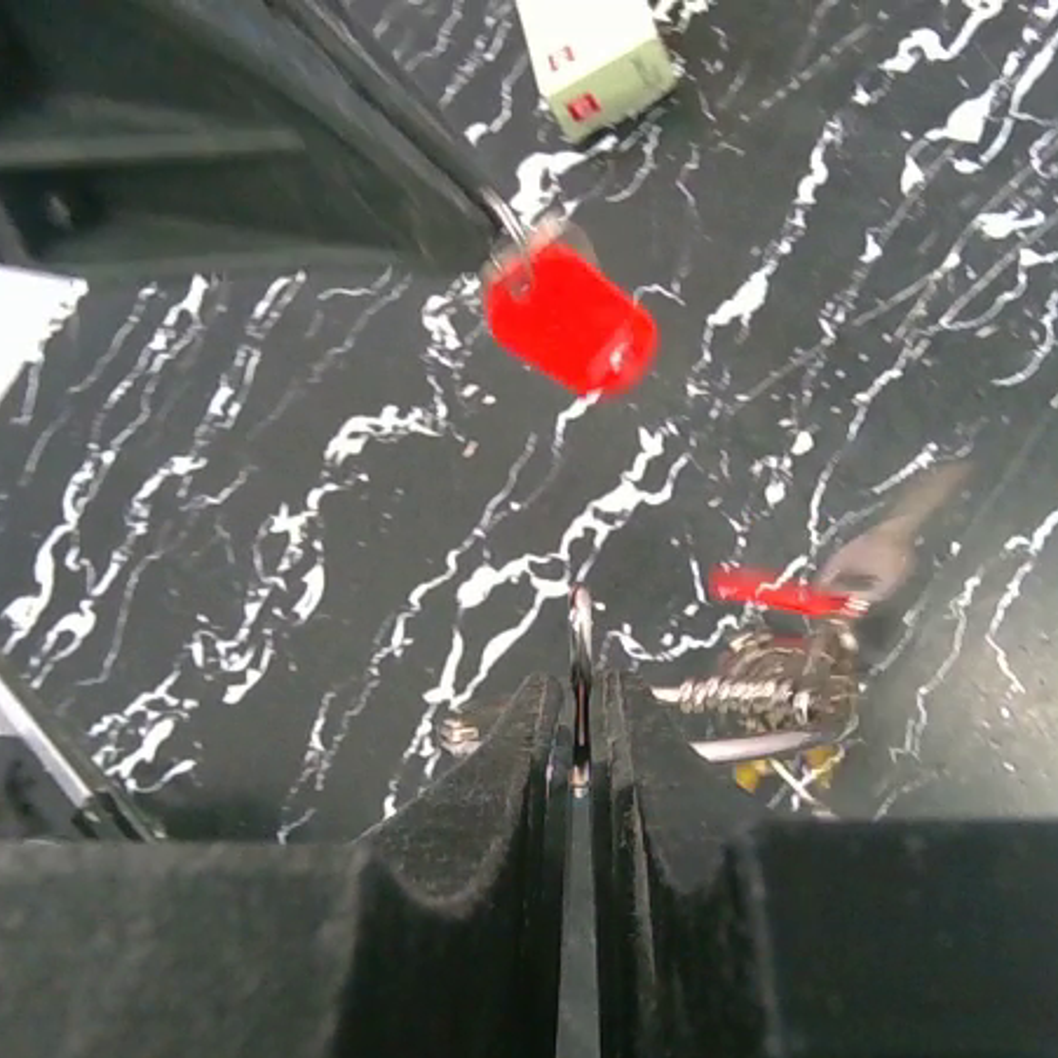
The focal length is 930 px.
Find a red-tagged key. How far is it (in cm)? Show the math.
Pixel: (554, 310)
Edges: (534, 365), (606, 279)
Span in pixels = sqrt((606 - 534)^2 + (365 - 279)^2) = 112 px
True span ≈ 2.1 cm
Distance from the camera = focal length * true span / span in pixels = 930 * 2.1 / 112 = 17.4 cm
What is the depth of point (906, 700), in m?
0.320
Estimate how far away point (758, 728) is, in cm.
33.8
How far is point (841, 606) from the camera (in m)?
0.334
